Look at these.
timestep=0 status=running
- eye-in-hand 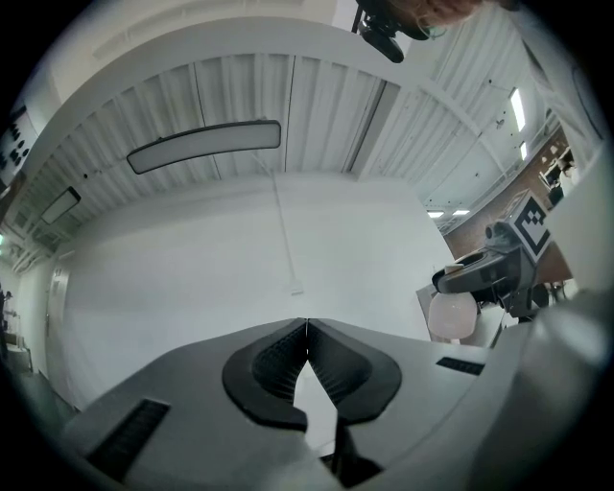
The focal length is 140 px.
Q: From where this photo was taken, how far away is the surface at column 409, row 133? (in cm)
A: 130.1 cm.
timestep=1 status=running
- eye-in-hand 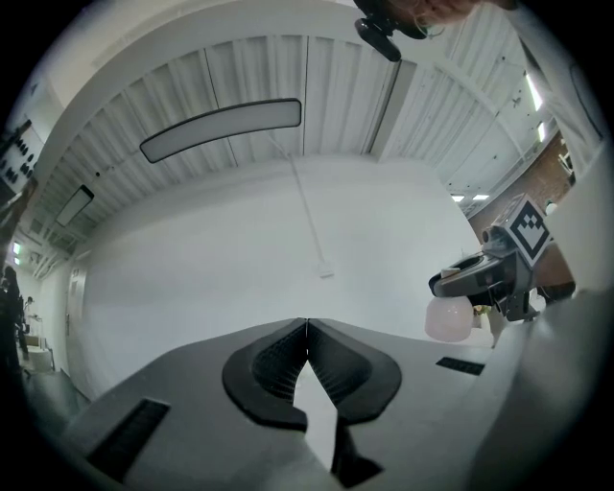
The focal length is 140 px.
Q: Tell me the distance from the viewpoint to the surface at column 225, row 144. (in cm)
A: 110.5 cm.
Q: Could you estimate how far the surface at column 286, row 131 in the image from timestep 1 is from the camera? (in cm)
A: 116.2 cm.
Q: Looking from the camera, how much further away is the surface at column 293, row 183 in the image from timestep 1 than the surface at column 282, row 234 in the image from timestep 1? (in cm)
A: 22.2 cm.
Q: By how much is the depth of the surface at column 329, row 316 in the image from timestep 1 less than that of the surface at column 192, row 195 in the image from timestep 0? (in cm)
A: 41.4 cm.
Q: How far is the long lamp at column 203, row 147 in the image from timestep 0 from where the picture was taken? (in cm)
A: 75.4 cm.
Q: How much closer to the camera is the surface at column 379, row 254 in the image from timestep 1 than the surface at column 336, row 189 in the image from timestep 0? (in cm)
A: 52.9 cm.
